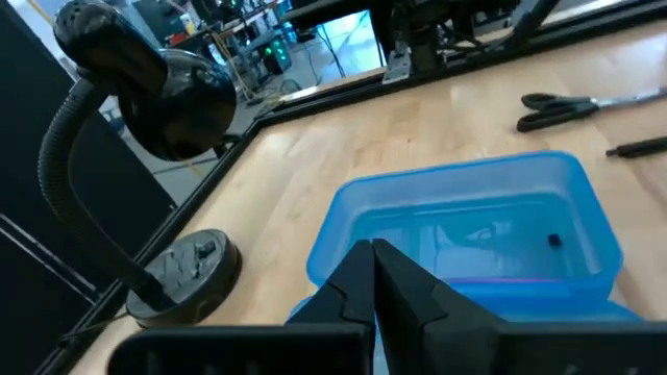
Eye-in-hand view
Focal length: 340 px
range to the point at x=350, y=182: 363 mm.
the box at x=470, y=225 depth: 308 mm.
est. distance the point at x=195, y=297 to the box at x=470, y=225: 277 mm.
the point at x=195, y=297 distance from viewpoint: 339 mm.
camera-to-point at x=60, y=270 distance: 1786 mm.
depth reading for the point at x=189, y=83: 350 mm.
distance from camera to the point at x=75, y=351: 364 mm.
